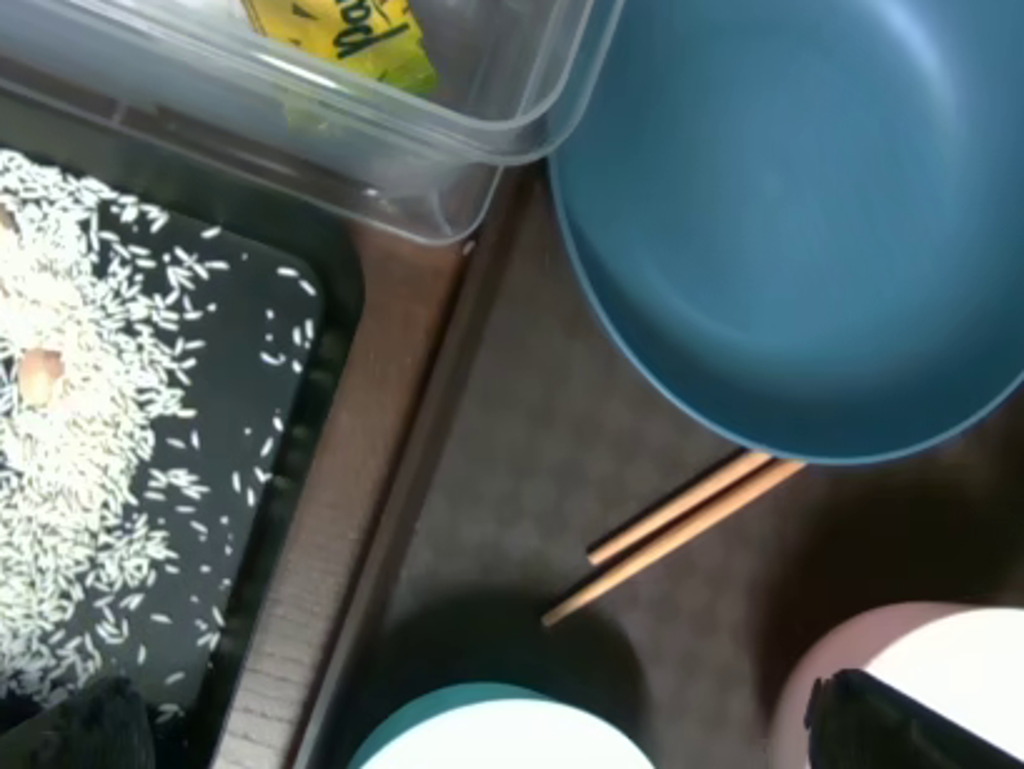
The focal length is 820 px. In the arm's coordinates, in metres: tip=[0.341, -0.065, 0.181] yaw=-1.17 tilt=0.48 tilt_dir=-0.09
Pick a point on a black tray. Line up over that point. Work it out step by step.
Black tray: at (281, 304)
Where the gripper would land: (340, 506)
Error right in the picture ≈ -0.020 m
Error up in the picture ≈ 0.068 m
Picture right, in the arm's axes = (cos(yaw), sin(yaw)) = (cos(-1.17), sin(-1.17)) = (0.390, -0.921)
Picture up, in the arm's axes = (-sin(yaw), cos(yaw)) = (0.921, 0.390)
Move = error right × picture right + error up × picture up = -0.020 × (0.390, -0.921) + 0.068 × (0.921, 0.390) = (0.055, 0.045) m
Target = tip + move = (0.341, -0.065) + (0.055, 0.045) = (0.396, -0.020) m
Length of the move = √(0.055² + 0.045²) = 0.071 m
Lined up already (within 0.02 m)? 0.071 ≥ 0.02, so no
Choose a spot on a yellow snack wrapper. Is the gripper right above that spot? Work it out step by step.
Yellow snack wrapper: at (334, 23)
Where the gripper would land: (340, 506)
Error right in the picture ≈ -0.005 m
Error up in the picture ≈ 0.148 m
Picture right, in the arm's axes = (cos(yaw), sin(yaw)) = (cos(-1.17), sin(-1.17)) = (0.390, -0.921)
Picture up, in the arm's axes = (-sin(yaw), cos(yaw)) = (0.921, 0.390)
Move = error right × picture right + error up × picture up = -0.005 × (0.390, -0.921) + 0.148 × (0.921, 0.390) = (0.134, 0.062) m
Target = tip + move = (0.341, -0.065) + (0.134, 0.062) = (0.475, -0.003) m
Length of the move = √(0.134² + 0.062²) = 0.148 m
Lined up (within 0.02 m)? 0.148 ≥ 0.02, so no
